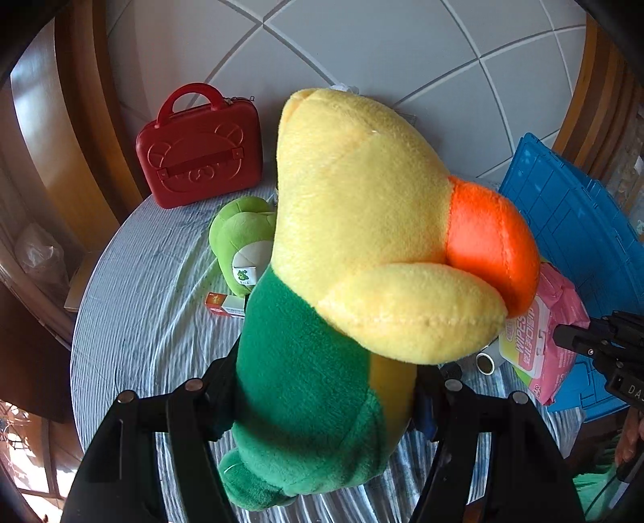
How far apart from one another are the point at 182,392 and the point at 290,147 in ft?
0.30

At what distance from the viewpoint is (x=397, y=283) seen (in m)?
0.06

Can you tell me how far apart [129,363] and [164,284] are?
0.18 metres

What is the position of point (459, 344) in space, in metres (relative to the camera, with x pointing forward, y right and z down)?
(0.057, 0.037, 0.019)

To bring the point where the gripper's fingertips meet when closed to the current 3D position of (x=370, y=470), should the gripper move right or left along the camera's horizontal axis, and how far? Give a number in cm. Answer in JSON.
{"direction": "right", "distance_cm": 1.8}

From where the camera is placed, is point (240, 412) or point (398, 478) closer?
point (240, 412)

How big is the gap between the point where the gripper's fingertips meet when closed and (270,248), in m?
0.22

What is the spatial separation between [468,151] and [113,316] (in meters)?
1.12

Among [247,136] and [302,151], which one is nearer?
[302,151]

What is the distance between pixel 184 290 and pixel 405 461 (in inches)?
19.51

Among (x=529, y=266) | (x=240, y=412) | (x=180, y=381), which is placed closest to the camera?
(x=529, y=266)

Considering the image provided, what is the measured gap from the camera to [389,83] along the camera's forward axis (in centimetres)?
50.9

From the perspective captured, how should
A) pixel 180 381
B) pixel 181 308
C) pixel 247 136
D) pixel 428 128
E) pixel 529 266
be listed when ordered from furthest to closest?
pixel 428 128 > pixel 247 136 > pixel 181 308 > pixel 180 381 > pixel 529 266

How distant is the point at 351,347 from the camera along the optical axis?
0.07 meters

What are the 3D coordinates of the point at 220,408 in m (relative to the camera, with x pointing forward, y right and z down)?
(0.069, -0.034, 0.046)

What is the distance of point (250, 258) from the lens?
320 millimetres

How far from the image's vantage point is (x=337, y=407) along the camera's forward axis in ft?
0.22

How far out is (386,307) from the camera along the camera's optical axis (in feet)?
0.20

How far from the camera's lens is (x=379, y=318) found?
0.06 metres

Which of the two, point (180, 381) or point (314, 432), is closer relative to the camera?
point (314, 432)

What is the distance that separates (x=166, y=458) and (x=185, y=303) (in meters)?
0.29

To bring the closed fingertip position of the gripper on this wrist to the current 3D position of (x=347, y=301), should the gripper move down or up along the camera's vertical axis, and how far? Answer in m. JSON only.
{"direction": "up", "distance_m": 0.027}

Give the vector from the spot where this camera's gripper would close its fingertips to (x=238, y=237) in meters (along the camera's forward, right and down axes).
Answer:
(0.194, -0.114, -0.083)

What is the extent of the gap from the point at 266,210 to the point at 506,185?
571 millimetres

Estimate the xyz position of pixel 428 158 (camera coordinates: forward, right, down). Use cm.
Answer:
(6.6, 3.3, -3.6)

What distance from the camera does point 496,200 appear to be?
0.06 metres

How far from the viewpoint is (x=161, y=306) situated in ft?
1.35
